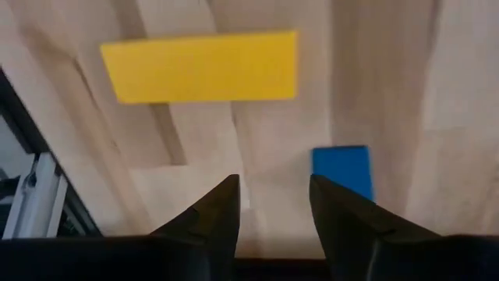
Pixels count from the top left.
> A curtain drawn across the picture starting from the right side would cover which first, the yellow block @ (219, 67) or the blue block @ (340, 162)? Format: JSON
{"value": "the blue block"}
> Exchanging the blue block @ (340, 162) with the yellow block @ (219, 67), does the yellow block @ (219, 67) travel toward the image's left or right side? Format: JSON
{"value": "right"}
